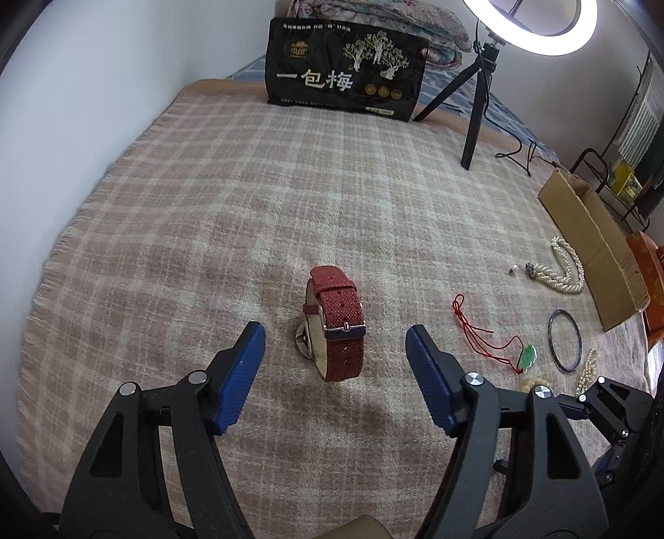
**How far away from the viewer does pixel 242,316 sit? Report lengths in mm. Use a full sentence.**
Pixel 242,316 has a depth from the camera of 155 millimetres.

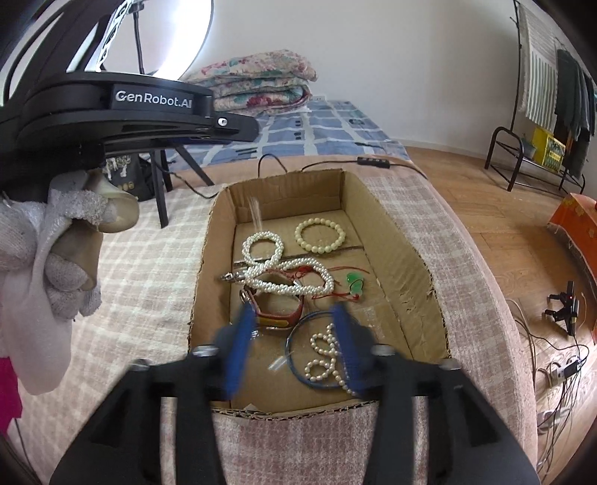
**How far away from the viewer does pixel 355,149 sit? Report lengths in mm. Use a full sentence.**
Pixel 355,149 has a depth from the camera of 536 millimetres.

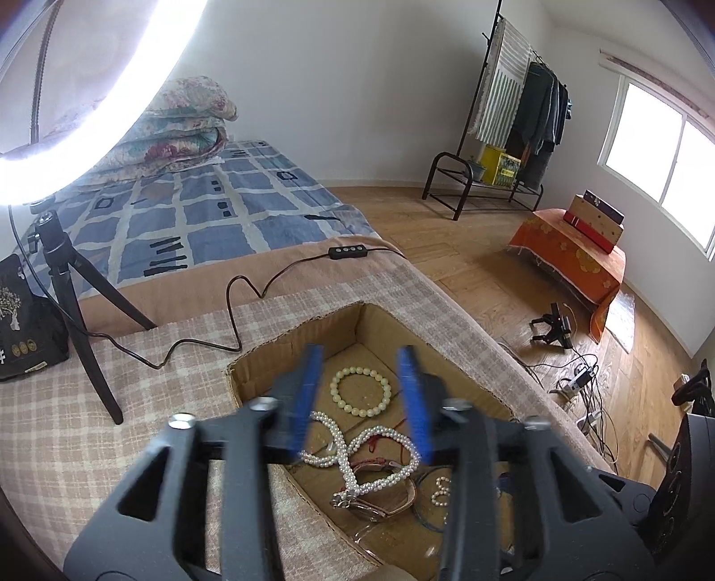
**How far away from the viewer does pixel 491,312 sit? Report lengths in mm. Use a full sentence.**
Pixel 491,312 has a depth from the camera of 972 millimetres.

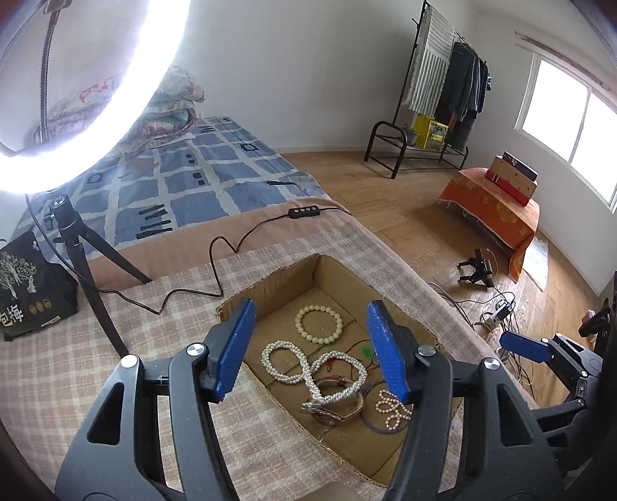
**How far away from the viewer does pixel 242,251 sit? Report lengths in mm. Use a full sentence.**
Pixel 242,251 has a depth from the camera of 380 millimetres.

